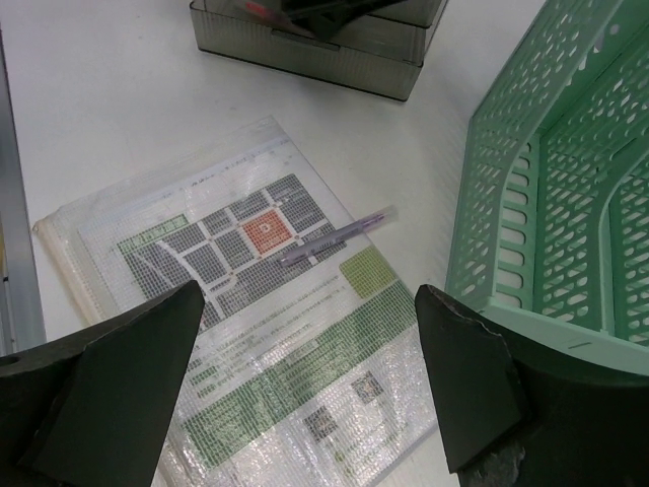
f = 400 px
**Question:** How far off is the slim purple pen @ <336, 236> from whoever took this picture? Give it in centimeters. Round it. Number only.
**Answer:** 36

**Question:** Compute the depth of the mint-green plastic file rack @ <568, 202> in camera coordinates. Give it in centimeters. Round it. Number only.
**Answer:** 36

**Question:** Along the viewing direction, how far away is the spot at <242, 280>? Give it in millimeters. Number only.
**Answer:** 336

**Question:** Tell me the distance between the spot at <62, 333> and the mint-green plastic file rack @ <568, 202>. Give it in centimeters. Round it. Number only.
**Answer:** 44

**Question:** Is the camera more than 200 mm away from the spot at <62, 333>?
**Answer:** yes

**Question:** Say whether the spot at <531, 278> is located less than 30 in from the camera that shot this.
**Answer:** yes

